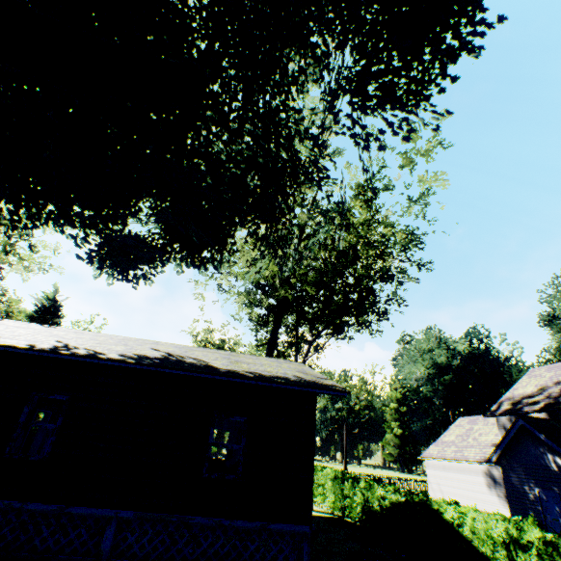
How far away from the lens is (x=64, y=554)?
700 centimetres

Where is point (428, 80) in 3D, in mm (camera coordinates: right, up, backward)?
(4233, 5725, -9122)

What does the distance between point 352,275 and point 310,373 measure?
17576mm

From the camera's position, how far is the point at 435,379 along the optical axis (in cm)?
6708

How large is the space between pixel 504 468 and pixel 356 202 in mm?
19424

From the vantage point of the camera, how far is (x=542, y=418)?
17.2m

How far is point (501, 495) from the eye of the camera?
23.0 meters

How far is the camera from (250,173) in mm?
14110

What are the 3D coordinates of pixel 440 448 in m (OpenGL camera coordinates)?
(16.17, -17.15, -31.20)

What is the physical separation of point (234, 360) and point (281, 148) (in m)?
8.74

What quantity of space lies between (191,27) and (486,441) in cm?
3529

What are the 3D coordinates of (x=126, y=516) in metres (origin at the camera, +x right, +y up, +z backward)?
(-3.82, -5.85, -7.40)

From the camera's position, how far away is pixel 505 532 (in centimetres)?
753

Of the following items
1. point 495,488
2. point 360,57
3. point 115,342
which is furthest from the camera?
point 495,488

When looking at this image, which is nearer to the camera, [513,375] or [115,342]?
[115,342]

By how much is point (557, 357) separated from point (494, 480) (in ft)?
119

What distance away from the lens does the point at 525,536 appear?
22.9 ft

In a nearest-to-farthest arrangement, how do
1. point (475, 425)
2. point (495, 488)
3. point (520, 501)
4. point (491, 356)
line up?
1. point (520, 501)
2. point (495, 488)
3. point (475, 425)
4. point (491, 356)

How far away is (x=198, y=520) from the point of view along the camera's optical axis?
764cm

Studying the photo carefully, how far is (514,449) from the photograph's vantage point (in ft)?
57.6

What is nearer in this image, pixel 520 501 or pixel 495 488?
pixel 520 501

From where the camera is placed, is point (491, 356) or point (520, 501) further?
point (491, 356)

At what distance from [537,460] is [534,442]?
2.71 feet
